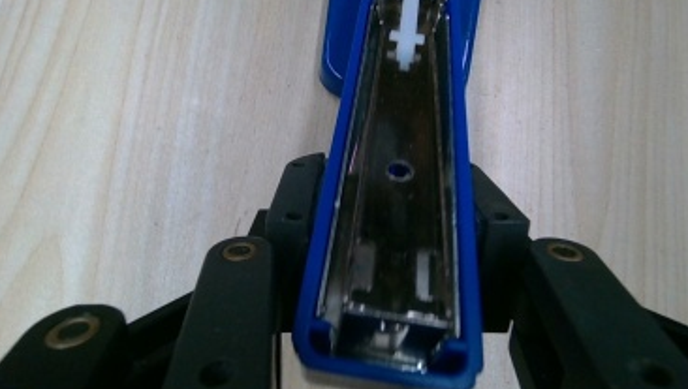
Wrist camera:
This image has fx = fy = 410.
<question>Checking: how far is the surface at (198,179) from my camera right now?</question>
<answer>The surface at (198,179) sits about 135 mm away.</answer>
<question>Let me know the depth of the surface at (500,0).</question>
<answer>The depth is 148 mm.</answer>
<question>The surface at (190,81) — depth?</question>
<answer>143 mm, roughly.</answer>
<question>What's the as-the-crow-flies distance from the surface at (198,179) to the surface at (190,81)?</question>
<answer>Roughly 36 mm in a straight line.</answer>
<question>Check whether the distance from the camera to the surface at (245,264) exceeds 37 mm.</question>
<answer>Yes.</answer>
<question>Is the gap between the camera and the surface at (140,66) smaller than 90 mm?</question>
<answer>No.</answer>
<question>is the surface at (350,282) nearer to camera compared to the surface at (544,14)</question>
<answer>Yes.</answer>
